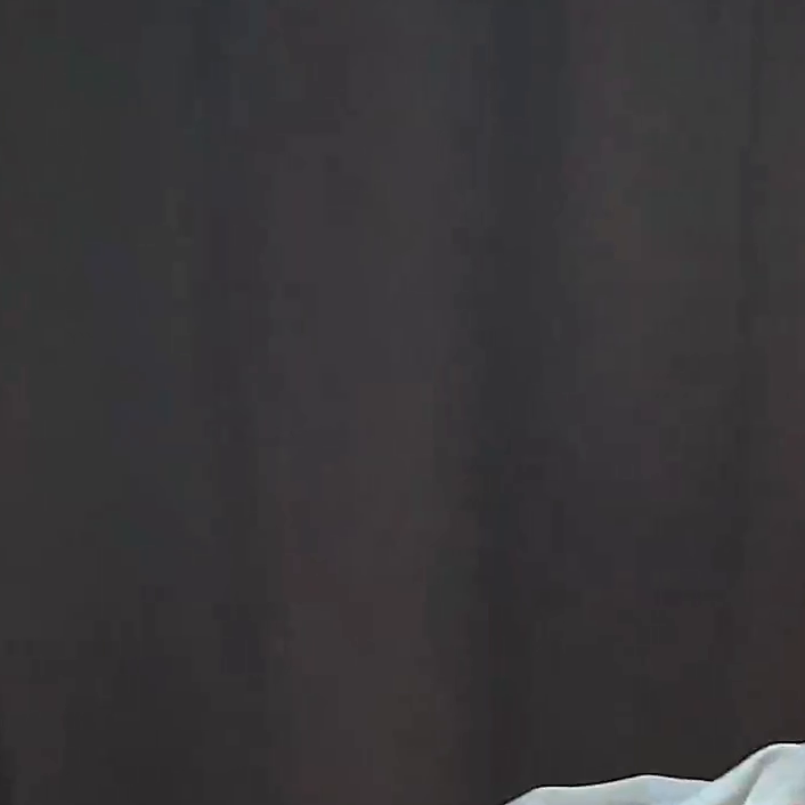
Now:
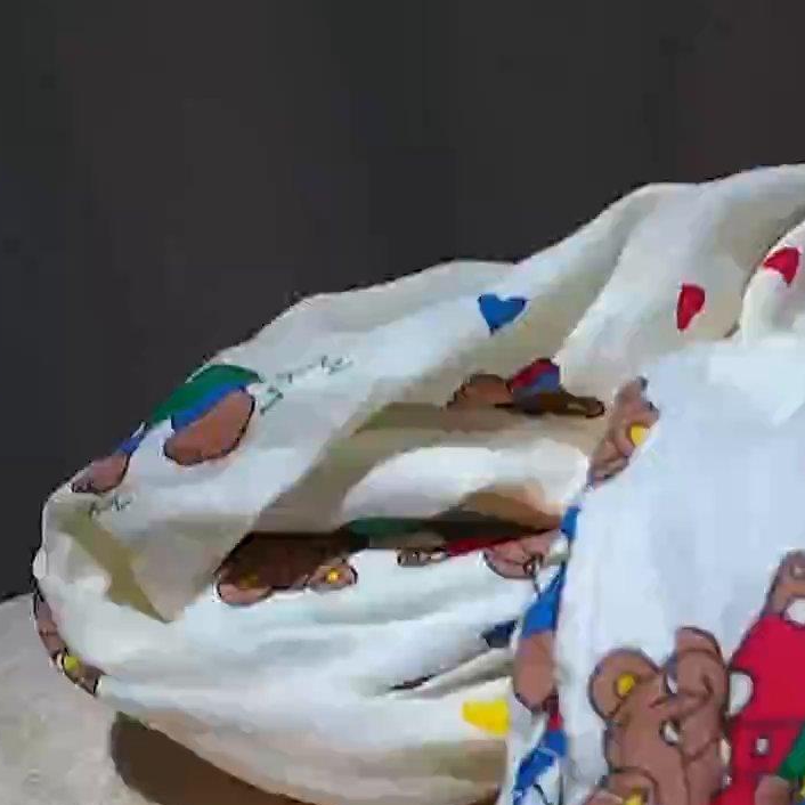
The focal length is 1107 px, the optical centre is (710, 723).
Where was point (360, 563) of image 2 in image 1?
out of view
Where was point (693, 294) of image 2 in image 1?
out of view
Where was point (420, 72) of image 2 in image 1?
[536, 565]
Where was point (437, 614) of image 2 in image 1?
out of view
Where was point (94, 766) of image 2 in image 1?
out of view
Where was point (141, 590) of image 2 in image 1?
out of view
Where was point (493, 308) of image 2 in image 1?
out of view
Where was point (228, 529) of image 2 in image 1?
out of view
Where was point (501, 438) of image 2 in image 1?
out of view
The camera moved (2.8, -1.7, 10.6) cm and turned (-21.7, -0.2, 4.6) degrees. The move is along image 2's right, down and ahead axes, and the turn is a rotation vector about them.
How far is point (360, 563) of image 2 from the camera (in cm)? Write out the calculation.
In image 1: out of view, so can't triangulate
Depth: about 19.5 cm
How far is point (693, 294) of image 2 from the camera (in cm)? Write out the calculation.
In image 1: out of view, so can't triangulate
Depth: about 21.3 cm
